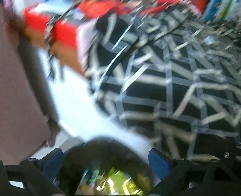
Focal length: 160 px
### How much distance separates the camera from the dark bag at (108, 159)?
Options: 0.54 m | 0.80 m
0.54 m

### Which one is deeper in the image, the point at (162, 191) or the point at (5, 92)?
Options: the point at (162, 191) | the point at (5, 92)
the point at (5, 92)

### Is the point at (122, 30) more than 0.5 m from where the picture was taken?
Options: No | Yes
No

